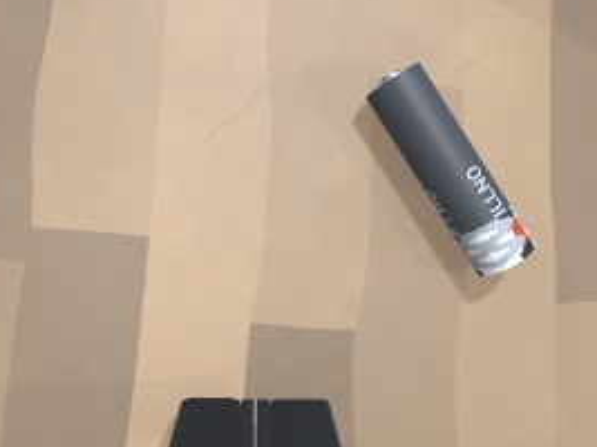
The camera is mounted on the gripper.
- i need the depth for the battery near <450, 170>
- 13 cm
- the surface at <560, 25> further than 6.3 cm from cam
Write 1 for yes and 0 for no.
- 1
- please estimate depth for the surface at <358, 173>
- 14 cm
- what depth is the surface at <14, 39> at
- 12 cm
